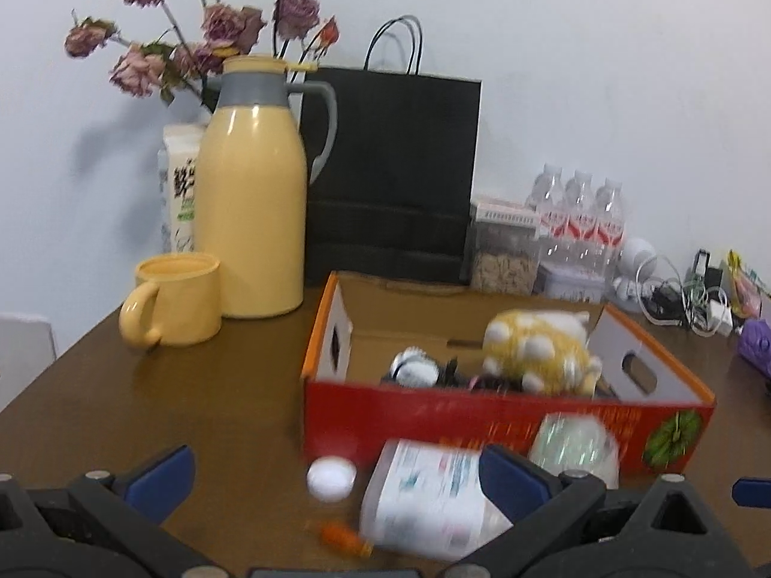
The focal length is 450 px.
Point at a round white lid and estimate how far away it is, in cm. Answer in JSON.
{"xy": [331, 476], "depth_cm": 27.5}
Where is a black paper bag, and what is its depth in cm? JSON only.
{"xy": [394, 171], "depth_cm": 59.8}
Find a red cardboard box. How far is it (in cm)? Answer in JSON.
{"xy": [459, 424], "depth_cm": 27.2}
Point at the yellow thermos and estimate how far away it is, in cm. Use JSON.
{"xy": [253, 195], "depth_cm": 47.5}
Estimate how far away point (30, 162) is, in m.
0.702
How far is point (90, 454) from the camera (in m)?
0.285
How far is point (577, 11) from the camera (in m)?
0.545
